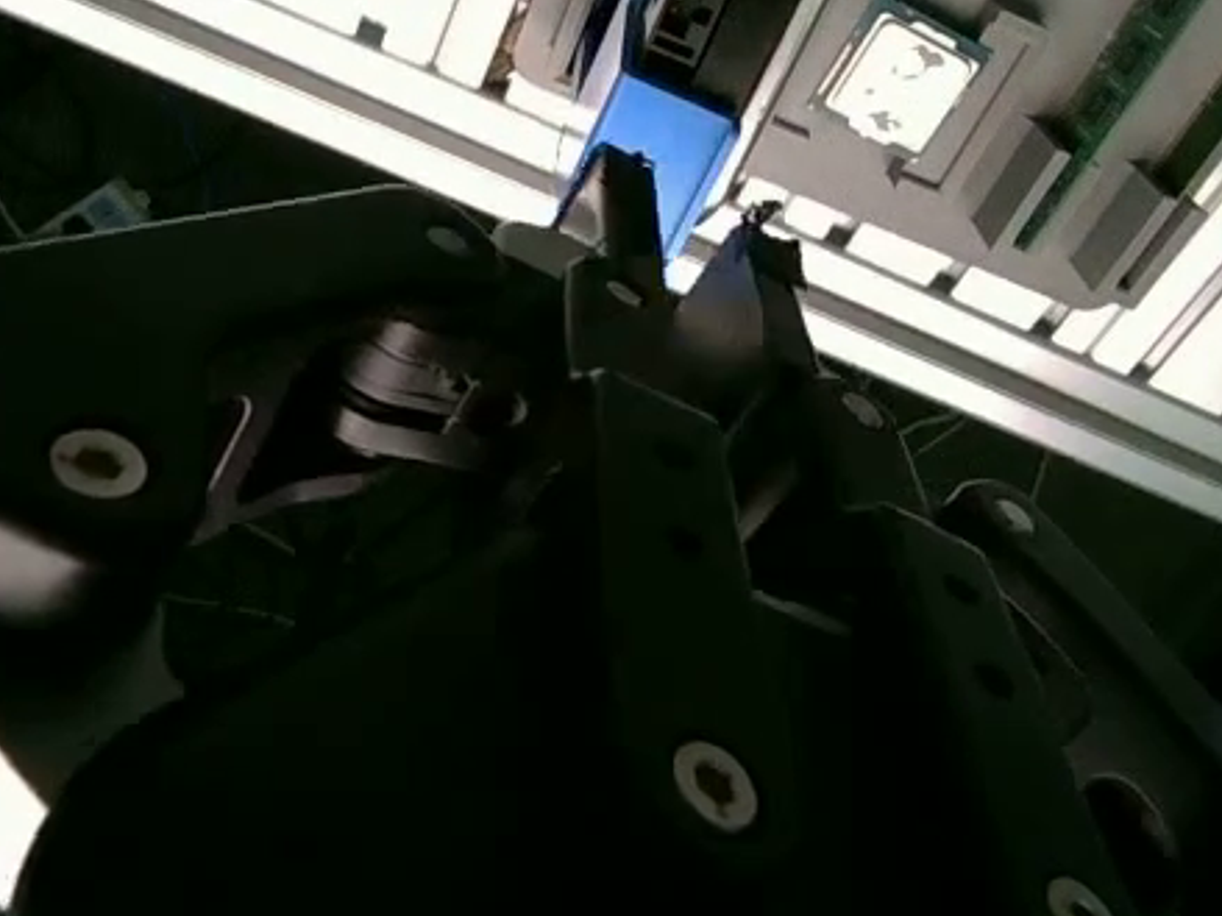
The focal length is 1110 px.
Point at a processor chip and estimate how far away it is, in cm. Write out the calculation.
Position in the image: (897, 82)
Endpoints: (864, 132), (933, 28)
Apparent span = sqrt((933 - 864)^2 + (132 - 28)^2) = 125 px
Actual span: about 3.3 cm
Distance from the camera = focal length * actual span / apparent span = 1110 * 3.3 / 125 = 29.3 cm
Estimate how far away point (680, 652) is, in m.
0.073
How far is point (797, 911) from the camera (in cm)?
6.7
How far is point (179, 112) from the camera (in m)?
1.195
